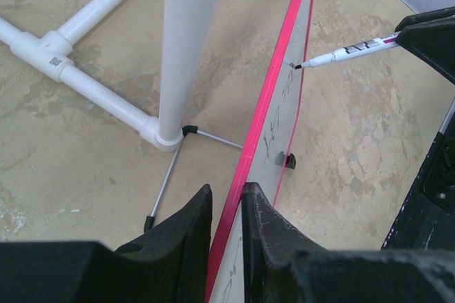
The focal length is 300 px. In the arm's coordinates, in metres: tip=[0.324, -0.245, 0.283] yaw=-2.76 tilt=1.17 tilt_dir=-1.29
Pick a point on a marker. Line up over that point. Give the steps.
Marker: at (378, 44)
Where the gripper would land: (231, 187)
Gap right in the picture ~ 0.110 m
Gap up in the picture ~ 0.111 m
Picture right, in the arm's axes = (cos(yaw), sin(yaw)) = (cos(-2.76), sin(-2.76)) = (-0.928, -0.372)
Picture up, in the arm's axes = (-sin(yaw), cos(yaw)) = (0.372, -0.928)
Move = gap right * picture right + gap up * picture up = 0.110 * (-0.928, -0.372) + 0.111 * (0.372, -0.928) = (-0.061, -0.144) m
Goal = tip + move = (0.324, -0.245) + (-0.061, -0.144) = (0.263, -0.389) m
Length of the move = sqrt((-0.061)**2 + (-0.144)**2) = 0.156 m
Already lined up (within 0.02 m)? 0.156 >= 0.02, so no
